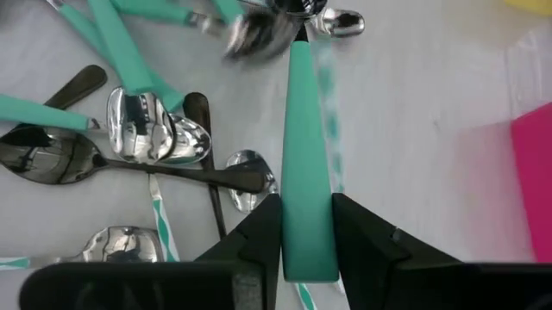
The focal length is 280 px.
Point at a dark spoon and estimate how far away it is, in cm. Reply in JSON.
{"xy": [196, 102], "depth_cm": 22.4}
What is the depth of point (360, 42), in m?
0.289
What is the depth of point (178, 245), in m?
0.201
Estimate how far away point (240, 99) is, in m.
0.239
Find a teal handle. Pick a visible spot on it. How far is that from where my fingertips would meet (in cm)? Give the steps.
Where the fingertips would meet: pixel (304, 204), depth ≈ 10.9 cm
Teal handle: pixel (309, 242), depth ≈ 8.9 cm
Forward = object depth − fingertip depth = 8.9 − 10.9 = -2.0 cm
Right of the fingertips ≈ 0.0 cm
Down from the fingertips ≈ 0.9 cm
Straight-line distance = √(forward² + right² + down²) = √((-2.0)² + 0.0² + 0.9²) = 2.2 cm
